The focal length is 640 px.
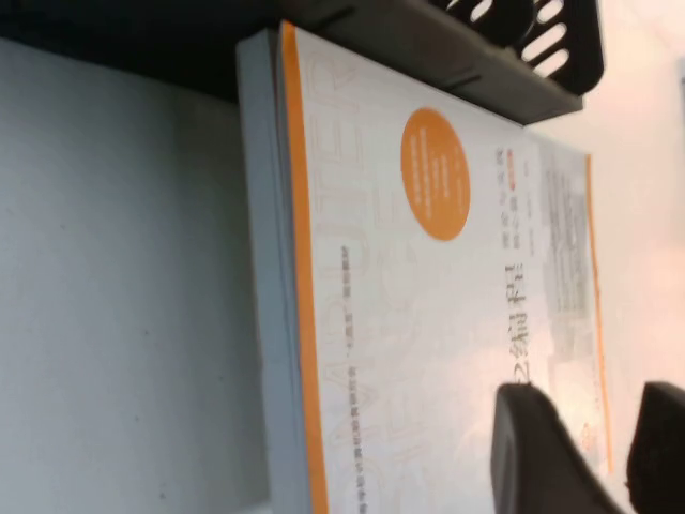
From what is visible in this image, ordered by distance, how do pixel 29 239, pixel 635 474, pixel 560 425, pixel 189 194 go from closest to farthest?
pixel 560 425, pixel 635 474, pixel 29 239, pixel 189 194

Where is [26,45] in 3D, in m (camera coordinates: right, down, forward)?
(-0.096, -0.068, 0.200)

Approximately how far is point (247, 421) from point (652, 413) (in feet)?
0.544

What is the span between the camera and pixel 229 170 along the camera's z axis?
0.838ft

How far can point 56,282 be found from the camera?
19.8 cm

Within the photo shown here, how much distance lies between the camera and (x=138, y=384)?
0.699 feet

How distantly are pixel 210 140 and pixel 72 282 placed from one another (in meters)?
0.079

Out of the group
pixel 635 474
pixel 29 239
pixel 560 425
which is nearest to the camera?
pixel 560 425

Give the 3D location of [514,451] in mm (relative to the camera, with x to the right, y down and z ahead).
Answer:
(24, 25, 87)

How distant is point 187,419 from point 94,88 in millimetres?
116

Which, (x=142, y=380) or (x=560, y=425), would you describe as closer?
(x=560, y=425)

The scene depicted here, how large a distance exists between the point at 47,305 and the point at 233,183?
88 millimetres

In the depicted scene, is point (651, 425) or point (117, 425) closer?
point (651, 425)

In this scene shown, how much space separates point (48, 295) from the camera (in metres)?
0.195

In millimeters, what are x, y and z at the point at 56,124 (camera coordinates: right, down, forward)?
(-88, -44, 204)

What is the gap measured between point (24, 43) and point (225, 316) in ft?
0.366

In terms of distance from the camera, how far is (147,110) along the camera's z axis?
23.0 cm

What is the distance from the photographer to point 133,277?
217 mm

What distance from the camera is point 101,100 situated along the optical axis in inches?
8.54

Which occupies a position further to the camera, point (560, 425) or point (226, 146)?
point (226, 146)

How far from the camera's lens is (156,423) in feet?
0.710

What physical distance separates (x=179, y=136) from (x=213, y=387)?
0.093m

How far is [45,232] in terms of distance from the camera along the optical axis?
0.197 meters
